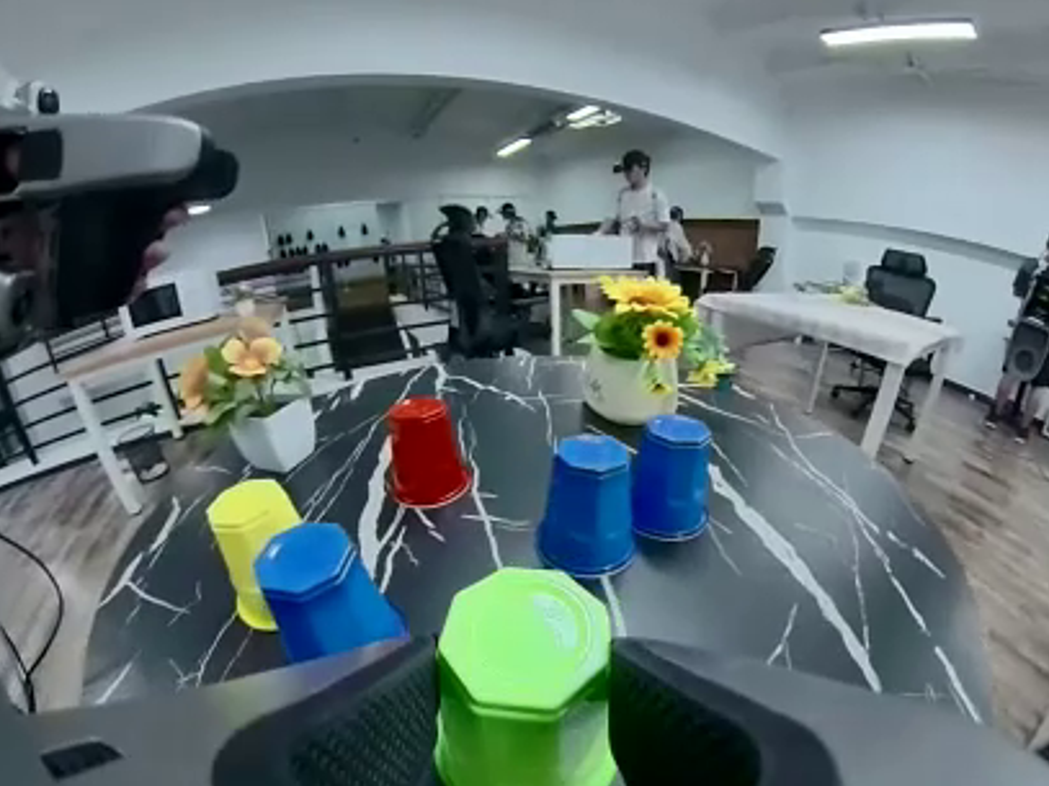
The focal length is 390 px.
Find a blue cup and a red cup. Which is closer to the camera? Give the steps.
Blue cup: pixel (583, 534), depth ~ 24.5 cm
Red cup: pixel (429, 475), depth ~ 32.0 cm
Depths: 24.5 < 32.0
Closer: blue cup
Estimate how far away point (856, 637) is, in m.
0.18
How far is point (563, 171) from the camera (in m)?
6.21
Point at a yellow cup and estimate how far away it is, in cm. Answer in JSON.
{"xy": [251, 511], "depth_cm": 19.6}
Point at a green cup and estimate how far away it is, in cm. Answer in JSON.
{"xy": [521, 751], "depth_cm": 9.9}
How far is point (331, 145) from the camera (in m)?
4.26
